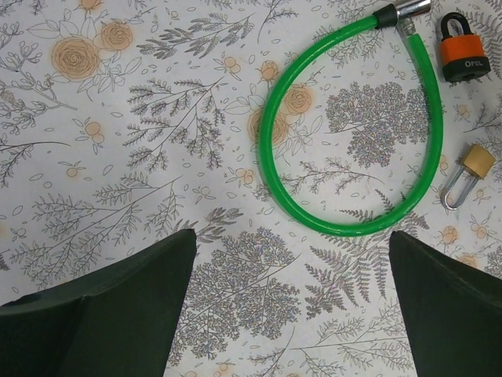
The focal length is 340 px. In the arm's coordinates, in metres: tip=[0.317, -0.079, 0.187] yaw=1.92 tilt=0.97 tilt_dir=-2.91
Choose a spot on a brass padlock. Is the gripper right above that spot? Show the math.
Brass padlock: pixel (479, 160)
Where the gripper would land: (261, 228)
Offset right in the picture ~ 0.225 m
Offset up in the picture ~ 0.070 m
Picture right, in the arm's axes = (cos(yaw), sin(yaw)) = (cos(1.92), sin(1.92)) = (-0.342, 0.940)
Picture up, in the arm's axes = (-sin(yaw), cos(yaw)) = (-0.940, -0.342)
Move = offset right * picture right + offset up * picture up = 0.225 * (-0.342, 0.940) + 0.070 * (-0.940, -0.342) = (-0.143, 0.188) m
Target = tip + move = (0.317, -0.079) + (-0.143, 0.188) = (0.174, 0.109) m
Distance to move = sqrt((-0.143)**2 + 0.188**2) = 0.236 m
Lined up (within 0.02 m)? 0.236 >= 0.02, so no
